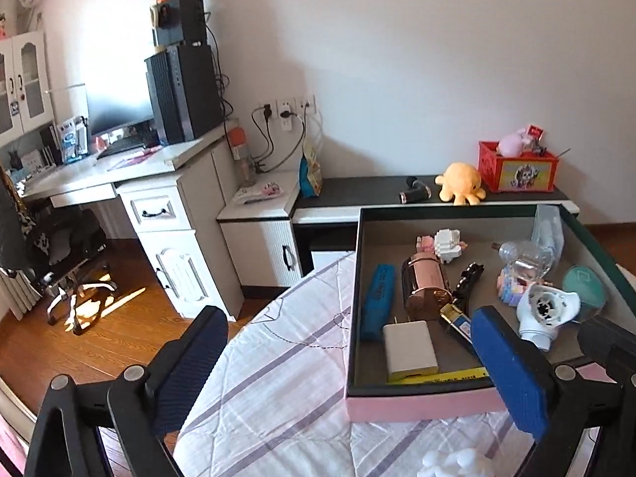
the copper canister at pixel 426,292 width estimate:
4.2 cm.
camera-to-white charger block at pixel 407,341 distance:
23.4 cm.
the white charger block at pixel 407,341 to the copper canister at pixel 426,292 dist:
4.9 cm.
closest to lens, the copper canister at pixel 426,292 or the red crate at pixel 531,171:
The copper canister.
